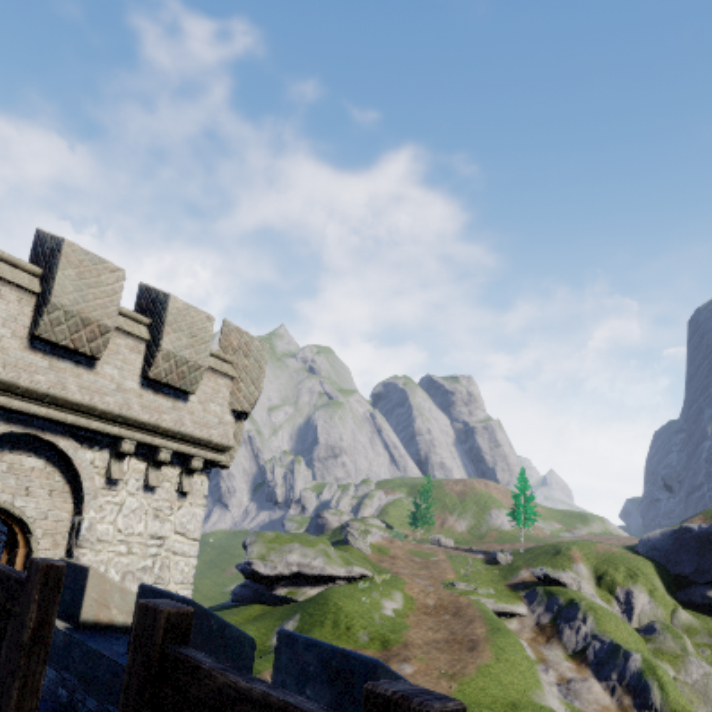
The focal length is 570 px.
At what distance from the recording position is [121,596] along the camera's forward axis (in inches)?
352

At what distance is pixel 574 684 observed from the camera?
4388cm

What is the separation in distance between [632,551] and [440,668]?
43727mm

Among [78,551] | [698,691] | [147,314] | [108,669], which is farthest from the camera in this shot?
[698,691]

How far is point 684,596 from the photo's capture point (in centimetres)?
6395

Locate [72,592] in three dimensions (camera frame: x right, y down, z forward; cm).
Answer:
(-481, 402, 877)

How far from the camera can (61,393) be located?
9779 mm

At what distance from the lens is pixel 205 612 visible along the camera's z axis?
687 cm

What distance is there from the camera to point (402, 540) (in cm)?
7482

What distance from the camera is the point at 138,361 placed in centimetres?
1144

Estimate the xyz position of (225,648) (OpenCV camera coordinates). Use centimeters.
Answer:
(-173, 385, 701)

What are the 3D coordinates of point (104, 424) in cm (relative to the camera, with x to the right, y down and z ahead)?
(-502, 137, 1070)

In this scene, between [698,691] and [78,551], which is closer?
[78,551]

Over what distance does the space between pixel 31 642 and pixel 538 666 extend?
5215 cm

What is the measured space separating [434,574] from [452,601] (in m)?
8.82

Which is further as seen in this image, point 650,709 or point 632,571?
point 632,571

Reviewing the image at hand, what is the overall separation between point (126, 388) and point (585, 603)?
53.6m

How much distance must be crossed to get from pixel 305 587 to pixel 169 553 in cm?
4781

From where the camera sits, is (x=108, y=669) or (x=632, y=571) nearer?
(x=108, y=669)

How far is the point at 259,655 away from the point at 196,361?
39.4m

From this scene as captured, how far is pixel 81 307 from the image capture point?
387 inches

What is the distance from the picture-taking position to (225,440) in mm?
13414

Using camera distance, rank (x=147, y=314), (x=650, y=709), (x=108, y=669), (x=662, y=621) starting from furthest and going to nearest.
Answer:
(x=662, y=621) > (x=650, y=709) > (x=147, y=314) > (x=108, y=669)
